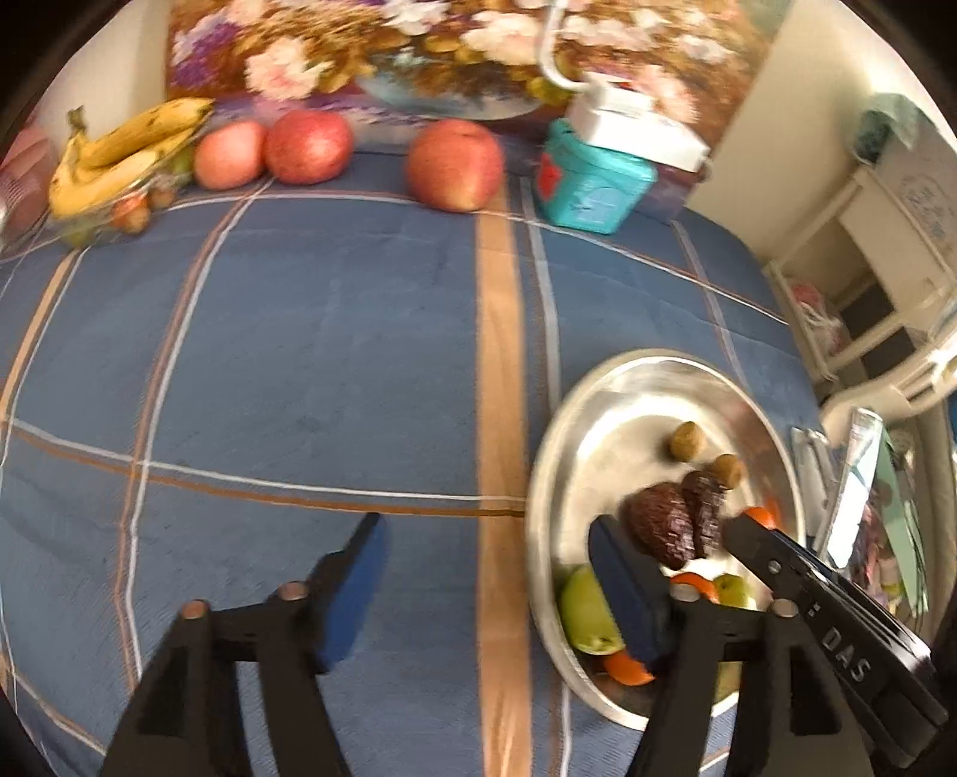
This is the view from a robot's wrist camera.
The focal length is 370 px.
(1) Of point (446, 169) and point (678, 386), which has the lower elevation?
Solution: Point (678, 386).
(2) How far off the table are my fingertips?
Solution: Around 1.7 inches.
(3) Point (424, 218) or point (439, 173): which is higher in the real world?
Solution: Point (439, 173).
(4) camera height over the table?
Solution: Around 6.9 inches.
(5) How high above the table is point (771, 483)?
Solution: Around 0.7 inches.
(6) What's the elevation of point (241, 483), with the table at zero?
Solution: Around 0.0 inches.
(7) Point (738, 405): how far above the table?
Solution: Around 1.0 inches.
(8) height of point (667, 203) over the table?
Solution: Around 0.9 inches.
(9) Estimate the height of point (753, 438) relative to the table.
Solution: Around 0.8 inches.
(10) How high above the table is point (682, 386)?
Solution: Around 0.6 inches.
